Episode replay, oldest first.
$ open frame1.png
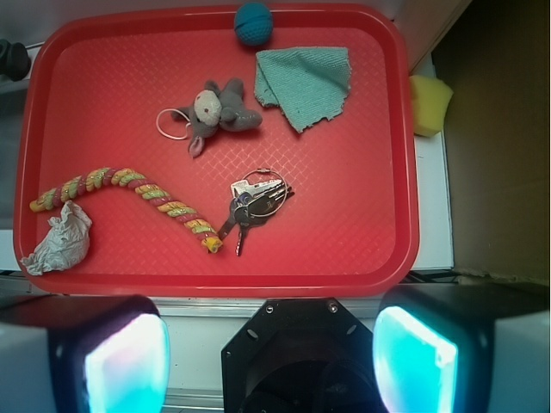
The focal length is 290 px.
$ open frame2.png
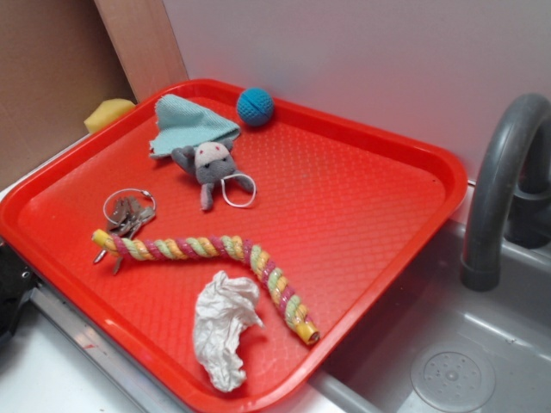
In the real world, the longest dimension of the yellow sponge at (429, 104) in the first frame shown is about 0.060 m.
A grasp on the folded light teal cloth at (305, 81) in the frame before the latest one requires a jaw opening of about 0.100 m.
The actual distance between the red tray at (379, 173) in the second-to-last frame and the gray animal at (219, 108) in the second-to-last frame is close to 0.173 m.
